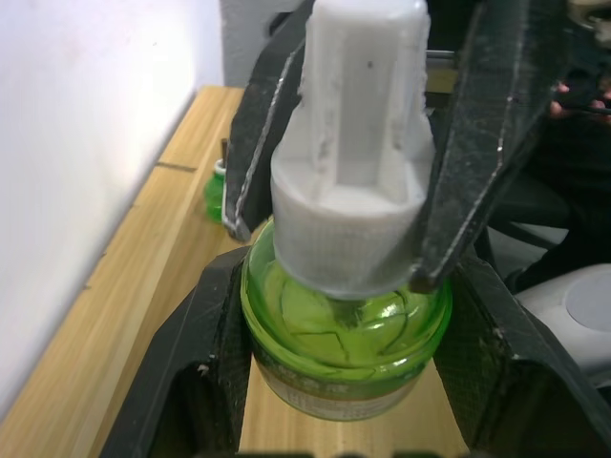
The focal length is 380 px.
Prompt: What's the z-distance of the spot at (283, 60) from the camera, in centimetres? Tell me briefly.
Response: Approximately 6.8 cm.

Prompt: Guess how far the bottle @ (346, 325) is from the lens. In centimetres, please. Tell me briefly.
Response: 6.3 cm, roughly.

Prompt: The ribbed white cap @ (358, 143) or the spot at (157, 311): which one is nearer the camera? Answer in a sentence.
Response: Pretty sure it's the ribbed white cap @ (358, 143).

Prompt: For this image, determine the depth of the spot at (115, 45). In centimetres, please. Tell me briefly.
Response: About 30.5 cm.

